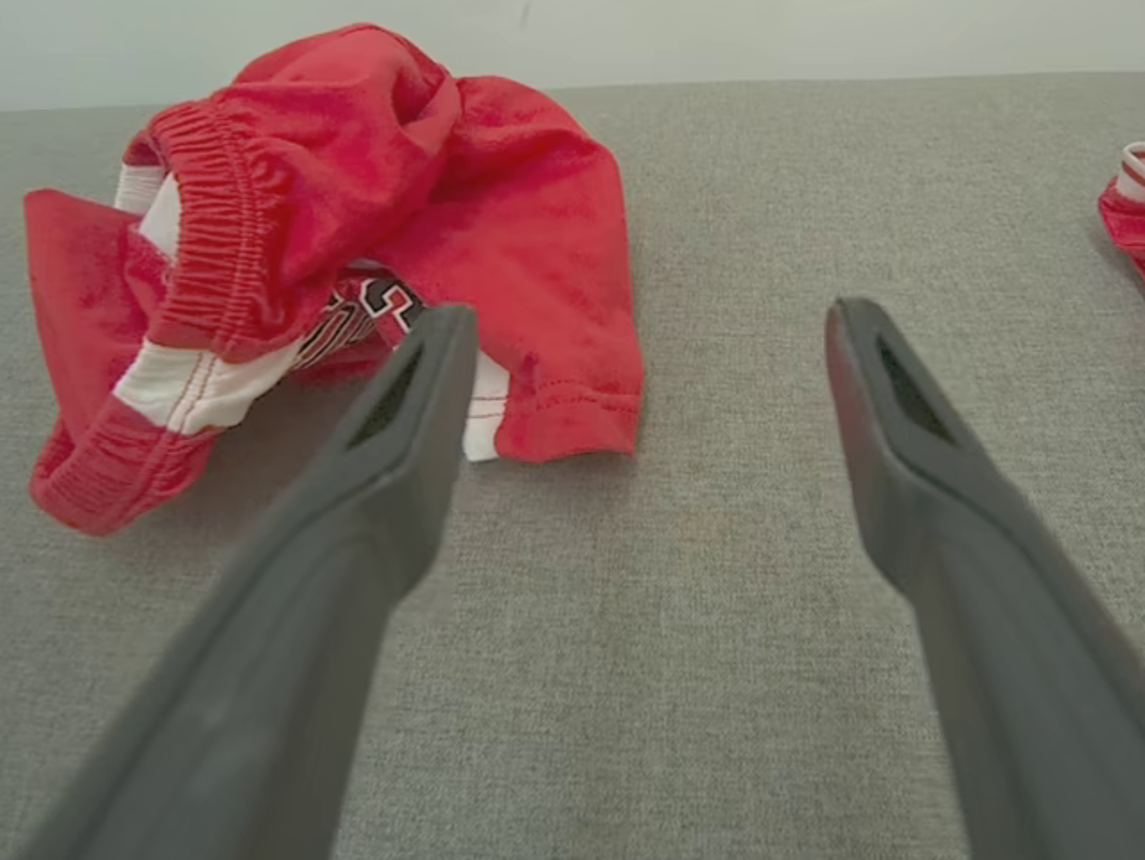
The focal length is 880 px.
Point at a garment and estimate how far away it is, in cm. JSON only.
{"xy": [338, 201], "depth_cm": 21.7}
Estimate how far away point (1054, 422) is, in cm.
25.3
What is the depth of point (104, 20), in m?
0.655
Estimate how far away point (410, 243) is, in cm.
24.5
